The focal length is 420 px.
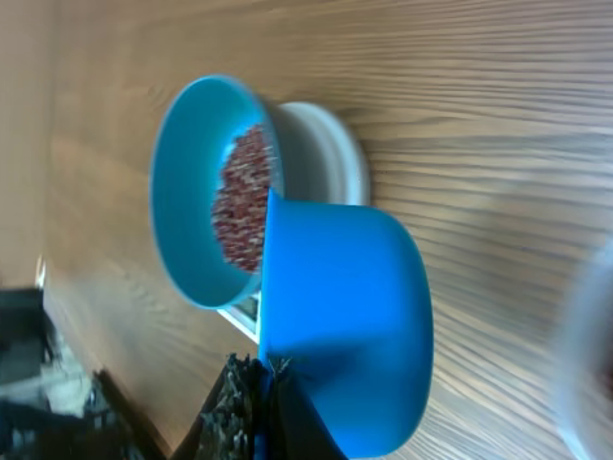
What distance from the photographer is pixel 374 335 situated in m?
0.112

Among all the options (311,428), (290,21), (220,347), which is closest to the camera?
(311,428)

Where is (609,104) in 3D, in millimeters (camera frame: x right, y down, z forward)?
(154, -64, 228)

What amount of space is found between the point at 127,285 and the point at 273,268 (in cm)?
60.2

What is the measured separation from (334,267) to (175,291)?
1.521 ft

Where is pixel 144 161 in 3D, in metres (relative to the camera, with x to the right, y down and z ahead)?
(-0.234, -0.098, 0.590)

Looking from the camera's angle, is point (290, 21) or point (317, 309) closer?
point (317, 309)

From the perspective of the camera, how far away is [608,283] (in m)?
0.171

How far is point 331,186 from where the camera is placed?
30.4 centimetres

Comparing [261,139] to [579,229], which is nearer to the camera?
[579,229]

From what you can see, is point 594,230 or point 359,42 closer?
point 594,230

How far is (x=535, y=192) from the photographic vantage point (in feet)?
0.828

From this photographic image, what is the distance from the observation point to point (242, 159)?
1.168 feet

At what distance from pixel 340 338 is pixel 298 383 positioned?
31mm

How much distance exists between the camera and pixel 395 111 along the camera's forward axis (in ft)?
1.025

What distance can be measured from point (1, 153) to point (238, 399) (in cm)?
106.3

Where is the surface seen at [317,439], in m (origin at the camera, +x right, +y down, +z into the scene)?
(0.001, 0.030, 0.061)

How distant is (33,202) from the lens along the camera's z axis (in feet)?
3.103

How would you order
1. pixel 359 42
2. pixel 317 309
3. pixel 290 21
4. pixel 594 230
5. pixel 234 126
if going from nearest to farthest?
pixel 317 309, pixel 594 230, pixel 359 42, pixel 234 126, pixel 290 21

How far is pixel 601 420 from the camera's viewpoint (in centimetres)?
20.4

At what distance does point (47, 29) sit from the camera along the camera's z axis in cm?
86.3

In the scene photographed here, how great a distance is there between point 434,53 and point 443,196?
9.7 cm

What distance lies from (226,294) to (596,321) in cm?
22.9
